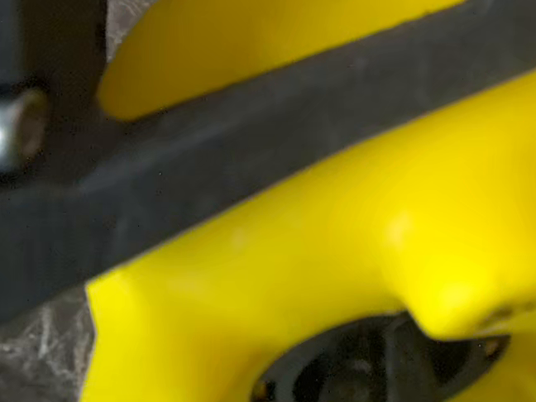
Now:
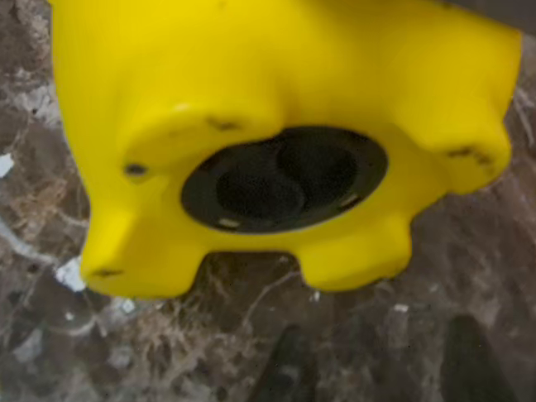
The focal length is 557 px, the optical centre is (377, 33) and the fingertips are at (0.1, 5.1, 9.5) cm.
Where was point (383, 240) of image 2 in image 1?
out of view
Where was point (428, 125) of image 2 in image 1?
[428, 301]
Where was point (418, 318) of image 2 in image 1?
out of view
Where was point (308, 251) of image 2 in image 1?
out of view
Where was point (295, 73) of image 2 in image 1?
[221, 310]
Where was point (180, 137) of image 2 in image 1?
out of view
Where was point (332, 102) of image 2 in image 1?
[301, 312]
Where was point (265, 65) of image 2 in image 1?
[170, 325]
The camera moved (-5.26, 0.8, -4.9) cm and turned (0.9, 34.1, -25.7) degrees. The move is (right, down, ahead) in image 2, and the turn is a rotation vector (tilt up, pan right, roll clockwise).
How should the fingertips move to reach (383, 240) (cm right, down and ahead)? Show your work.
Same point in image 1: out of view, so can't triangulate
Estimated depth ≈ 14.2 cm
Right of the camera ≈ 0.2 cm
Down from the camera ≈ 4.9 cm
From the fingertips = (right, down, depth) - fingertips = (0.2, 4.9, 14.2) - (0.1, 5.1, 9.5) = (0.1, -0.2, 4.7) cm
Between the fingers? no
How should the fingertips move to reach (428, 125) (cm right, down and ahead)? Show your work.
Same point in image 1: (428, 301)
Lens distortion: small
With the camera's turn undone = (428, 301) rotated by (-0.9, -34.1, 25.7) degrees = (-84, 280)
Shift in x = -84 - 428 = -512 px
Pixels from centre = -84 - 377 = -461 px
Depth = (focal length × move right - pixels from centre × move ahead) / shift = (557 × (-5.26) - (-461) × (-4.9)) / (-512) = (-2929.82 - 2258.9) / (-512) = -5188.72 / (-512) = 10.1 cm
Right of the camera = (x - centre x) × depth / focal length = (428 - 377) × 10.1 / 557 = 0.9 cm
Down from the camera = (y - centre y) × depth / focal length = (125 - 33) × 10.1 / 557 = 1.7 cm
From the fingertips = (right, down, depth) - fingertips = (0.9, 1.7, 10.1) - (0.1, 5.1, 9.5) = (0.8, -3.4, 0.6) cm
Between the fingers? no
